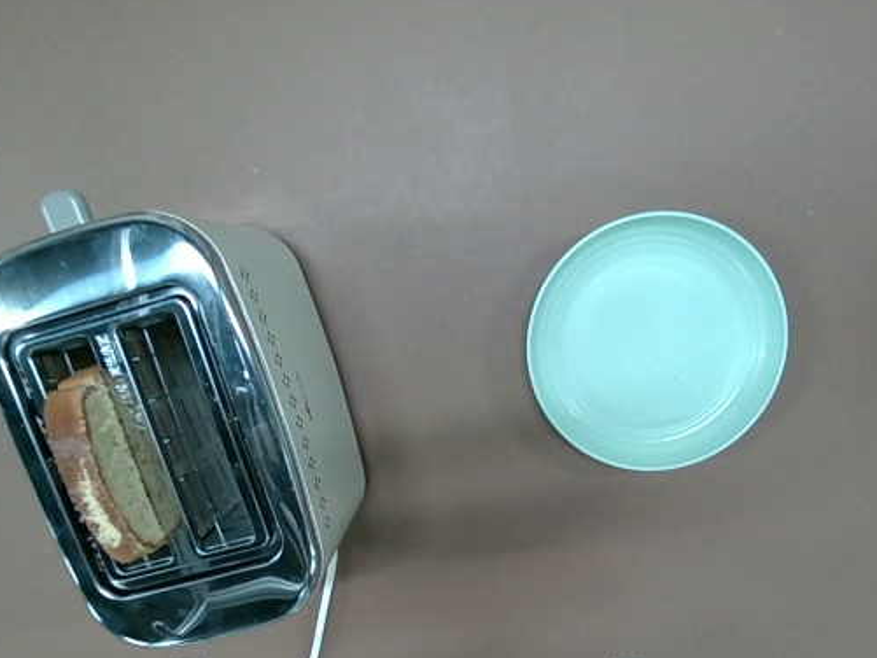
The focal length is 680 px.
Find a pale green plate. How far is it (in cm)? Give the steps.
Position in the image: (657, 338)
Edge pixels: (527, 342), (788, 342)
Apparent size = 788 − 527 = 261 px
Physical size ≈ 20.1 cm
Depth = focal length × physical size / apparent size = 680 × 20.1 / 261 = 52.4 cm
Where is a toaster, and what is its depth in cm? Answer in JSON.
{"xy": [301, 413], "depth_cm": 42.3}
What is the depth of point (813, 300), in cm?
53.1
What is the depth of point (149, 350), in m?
0.396
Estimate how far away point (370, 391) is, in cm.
55.9
